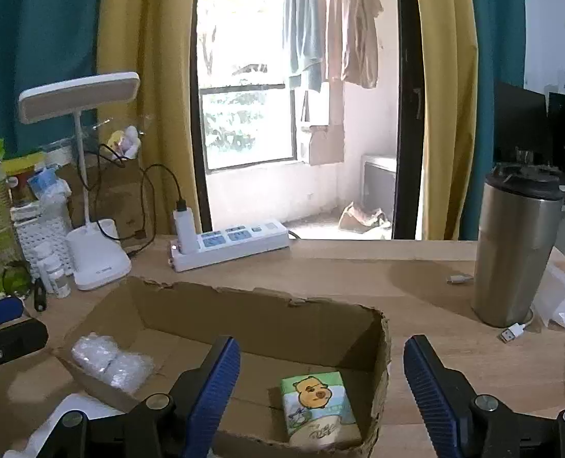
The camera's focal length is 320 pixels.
<question>Depth to the spot at pixel (180,337), please. Measure in mm. No need to be exact.</question>
<answer>310 mm</answer>
<question>What's the distance from my viewpoint to the spot at pixel (168,276), in mm? No need to be exact.</question>
<answer>450 mm</answer>
<question>Of the spot at pixel (525,112) and the spot at pixel (170,315), which has the smaller depth?</question>
<answer>The spot at pixel (170,315)</answer>
<question>I need to know which is nearer the camera, the spot at pixel (467,140) or the spot at pixel (196,287).</question>
<answer>The spot at pixel (196,287)</answer>
<question>Camera-to-spot at pixel (364,151) range, in mm? No need to be exact.</question>
<answer>2572 mm</answer>
